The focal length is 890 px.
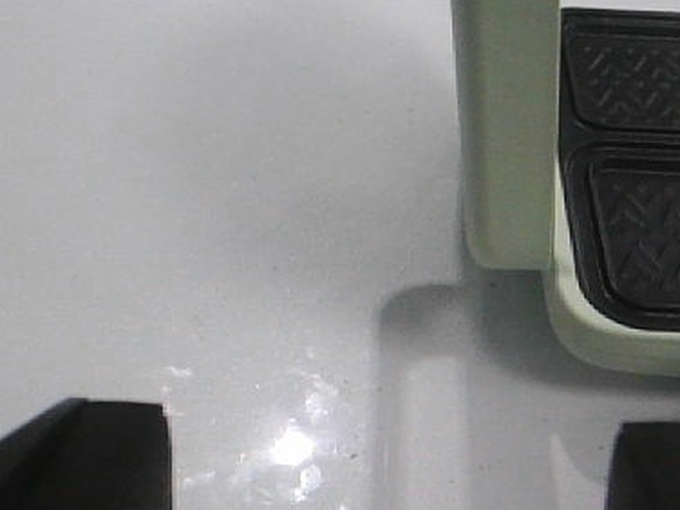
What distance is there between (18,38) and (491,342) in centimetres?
37.5

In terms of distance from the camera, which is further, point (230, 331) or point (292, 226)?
point (292, 226)

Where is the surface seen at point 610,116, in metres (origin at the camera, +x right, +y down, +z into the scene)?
(0.142, -0.073, 0.462)

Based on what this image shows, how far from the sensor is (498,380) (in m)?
0.416

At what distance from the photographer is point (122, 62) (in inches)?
23.05

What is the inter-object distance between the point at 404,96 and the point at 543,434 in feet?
0.836

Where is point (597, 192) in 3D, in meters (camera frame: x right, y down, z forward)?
(0.124, -0.030, 0.424)

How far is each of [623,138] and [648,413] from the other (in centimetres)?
13.8

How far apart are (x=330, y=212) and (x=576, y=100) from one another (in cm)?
14.5

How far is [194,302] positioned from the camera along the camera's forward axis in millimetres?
449

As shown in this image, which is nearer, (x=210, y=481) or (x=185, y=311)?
(x=210, y=481)

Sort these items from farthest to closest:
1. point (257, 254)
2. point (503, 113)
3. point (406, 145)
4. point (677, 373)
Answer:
point (406, 145) > point (257, 254) > point (677, 373) > point (503, 113)

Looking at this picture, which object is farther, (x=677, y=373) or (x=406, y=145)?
(x=406, y=145)

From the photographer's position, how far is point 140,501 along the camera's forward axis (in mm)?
104

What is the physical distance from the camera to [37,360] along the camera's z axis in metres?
0.425

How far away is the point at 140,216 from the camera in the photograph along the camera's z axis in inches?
19.31

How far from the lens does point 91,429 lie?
0.110 m

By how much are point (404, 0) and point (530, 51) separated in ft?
1.286

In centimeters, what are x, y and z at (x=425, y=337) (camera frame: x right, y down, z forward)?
(4.2, 4.0, 43.4)

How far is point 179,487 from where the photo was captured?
0.380 metres

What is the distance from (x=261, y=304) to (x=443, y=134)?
16.8 centimetres

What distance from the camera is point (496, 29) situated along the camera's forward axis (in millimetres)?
264

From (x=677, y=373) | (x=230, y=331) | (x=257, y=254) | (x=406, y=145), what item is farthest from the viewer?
(x=406, y=145)
